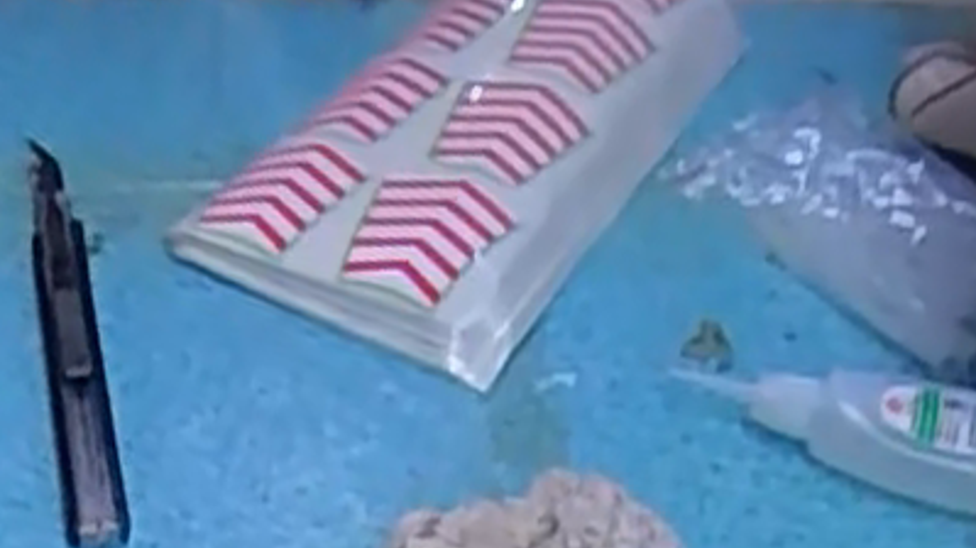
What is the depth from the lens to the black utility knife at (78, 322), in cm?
47.9
